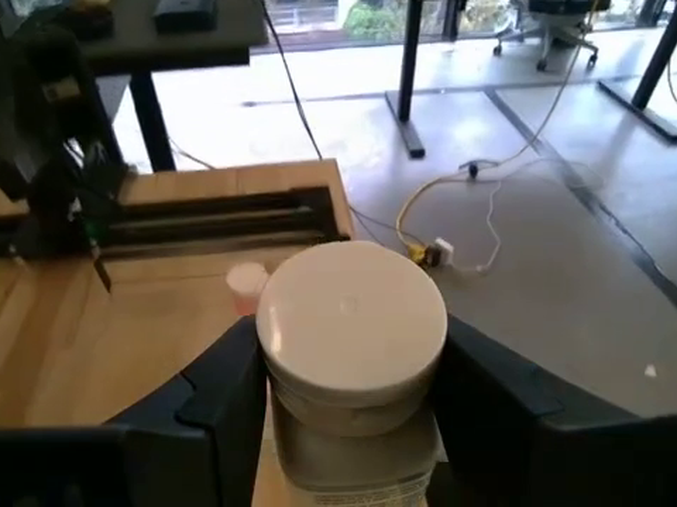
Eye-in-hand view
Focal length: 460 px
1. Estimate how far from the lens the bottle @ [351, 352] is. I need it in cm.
approx. 8.7 cm
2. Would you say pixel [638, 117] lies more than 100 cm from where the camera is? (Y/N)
Y
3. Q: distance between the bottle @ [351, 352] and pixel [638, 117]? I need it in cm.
approx. 335.2 cm
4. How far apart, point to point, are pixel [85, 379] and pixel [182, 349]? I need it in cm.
approx. 10.4 cm
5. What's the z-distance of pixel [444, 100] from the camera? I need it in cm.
approx. 295.0 cm
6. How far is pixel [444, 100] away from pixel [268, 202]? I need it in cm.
approx. 256.4 cm
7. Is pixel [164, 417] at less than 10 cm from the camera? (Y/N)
Y
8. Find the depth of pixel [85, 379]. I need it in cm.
approx. 46.4 cm
